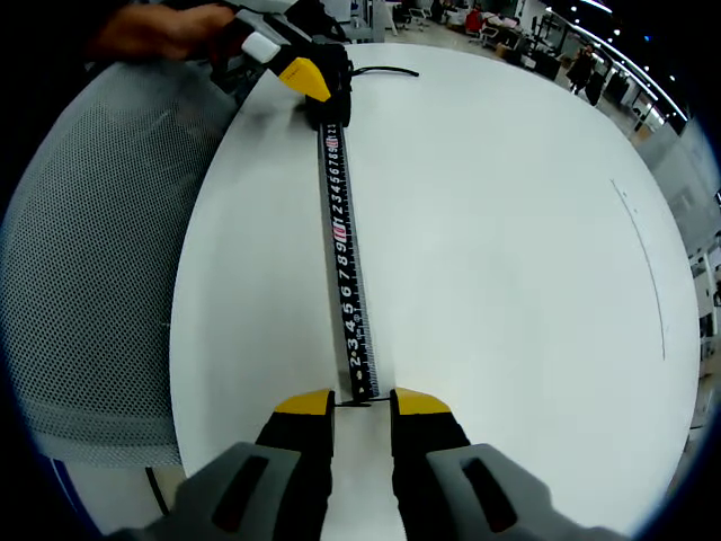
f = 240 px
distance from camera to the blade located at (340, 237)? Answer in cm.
16.3 cm
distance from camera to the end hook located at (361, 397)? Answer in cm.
12.5 cm
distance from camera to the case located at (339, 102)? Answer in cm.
17.7 cm
